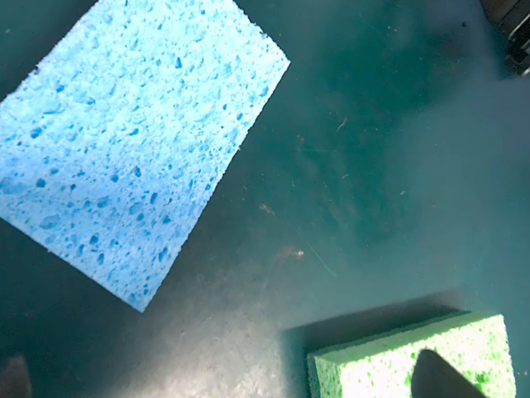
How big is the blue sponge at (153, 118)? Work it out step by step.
Physical size: about 11.7 cm
Opposite edges: (37, 242), (248, 18)
Apparent size = sqrt((248 - 37)^2 + (242 - 18)^2) = 308 px
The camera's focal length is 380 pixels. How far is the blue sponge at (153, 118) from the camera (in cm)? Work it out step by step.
Depth = focal length * physical size / apparent size = 380 * 11.7 / 308 = 14.4 cm
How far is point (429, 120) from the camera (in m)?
0.236
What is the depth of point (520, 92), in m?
0.288
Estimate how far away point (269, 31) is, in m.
0.193
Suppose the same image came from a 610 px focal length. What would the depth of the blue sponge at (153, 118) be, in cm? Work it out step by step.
Depth = focal length * physical size / apparent size = 610 * 11.7 / 308 = 23.2 cm
